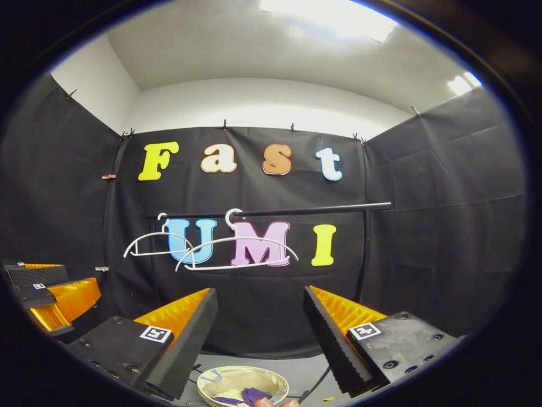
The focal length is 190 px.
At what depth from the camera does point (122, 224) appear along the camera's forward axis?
0.875 m

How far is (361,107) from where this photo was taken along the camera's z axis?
1.762m

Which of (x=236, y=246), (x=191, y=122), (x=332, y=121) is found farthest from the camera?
(x=332, y=121)

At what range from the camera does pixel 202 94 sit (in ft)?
4.720

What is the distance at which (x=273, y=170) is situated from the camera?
3.762ft

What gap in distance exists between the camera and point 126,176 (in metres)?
0.929

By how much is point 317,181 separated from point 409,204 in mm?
651

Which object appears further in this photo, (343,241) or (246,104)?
(246,104)

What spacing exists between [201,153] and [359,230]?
1253 millimetres

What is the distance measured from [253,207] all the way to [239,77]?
5.981ft

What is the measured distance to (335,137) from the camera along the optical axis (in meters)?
1.313

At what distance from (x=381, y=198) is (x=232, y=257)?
109.8 centimetres

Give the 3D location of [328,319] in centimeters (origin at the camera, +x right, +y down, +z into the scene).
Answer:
(3.7, 8.0, 8.6)

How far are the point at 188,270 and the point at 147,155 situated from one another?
2.983ft

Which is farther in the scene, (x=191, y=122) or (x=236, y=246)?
(x=191, y=122)

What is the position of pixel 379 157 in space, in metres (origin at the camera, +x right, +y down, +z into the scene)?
(0.839, -0.398, 1.181)

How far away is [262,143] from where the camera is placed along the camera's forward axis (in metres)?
1.179

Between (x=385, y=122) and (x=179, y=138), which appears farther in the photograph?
(x=385, y=122)

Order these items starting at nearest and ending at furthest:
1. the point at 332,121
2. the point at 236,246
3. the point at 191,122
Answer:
1. the point at 236,246
2. the point at 191,122
3. the point at 332,121

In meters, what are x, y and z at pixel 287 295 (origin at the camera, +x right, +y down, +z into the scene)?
(0.115, 0.654, 1.000)

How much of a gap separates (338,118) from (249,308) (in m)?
2.051

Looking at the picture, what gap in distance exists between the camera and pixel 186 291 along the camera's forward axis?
900 mm

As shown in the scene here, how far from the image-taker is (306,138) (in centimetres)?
125.3
